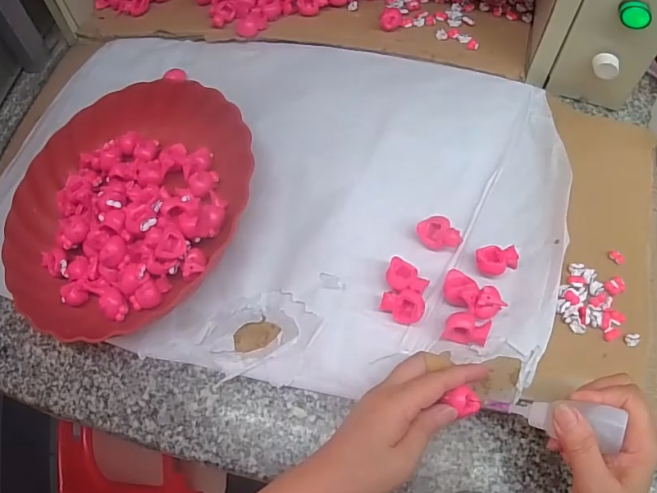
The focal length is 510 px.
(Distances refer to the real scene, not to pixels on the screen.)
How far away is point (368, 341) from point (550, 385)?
5.69 inches

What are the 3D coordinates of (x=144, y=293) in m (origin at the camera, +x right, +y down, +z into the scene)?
(-0.151, 0.031, 0.392)

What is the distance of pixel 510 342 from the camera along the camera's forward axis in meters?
0.357

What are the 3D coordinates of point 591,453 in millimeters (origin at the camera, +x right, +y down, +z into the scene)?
(148, 115, 240)

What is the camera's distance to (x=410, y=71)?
477mm

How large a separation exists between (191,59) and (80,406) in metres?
0.373

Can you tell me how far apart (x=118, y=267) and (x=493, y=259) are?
305 mm

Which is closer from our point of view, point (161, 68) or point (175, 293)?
point (175, 293)

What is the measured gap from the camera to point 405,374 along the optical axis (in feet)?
1.053

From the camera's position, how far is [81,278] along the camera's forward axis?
15.80 inches

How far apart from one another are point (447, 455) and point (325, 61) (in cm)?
38.8

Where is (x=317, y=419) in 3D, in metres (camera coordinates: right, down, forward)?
(-0.011, 0.129, 0.365)

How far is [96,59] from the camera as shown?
543mm

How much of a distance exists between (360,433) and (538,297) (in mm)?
178

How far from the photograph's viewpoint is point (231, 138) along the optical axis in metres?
0.470

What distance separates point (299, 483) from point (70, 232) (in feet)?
0.961

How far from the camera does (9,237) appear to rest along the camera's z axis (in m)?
0.427

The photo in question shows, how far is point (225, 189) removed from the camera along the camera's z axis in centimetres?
44.3

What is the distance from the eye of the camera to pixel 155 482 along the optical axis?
90.3 cm
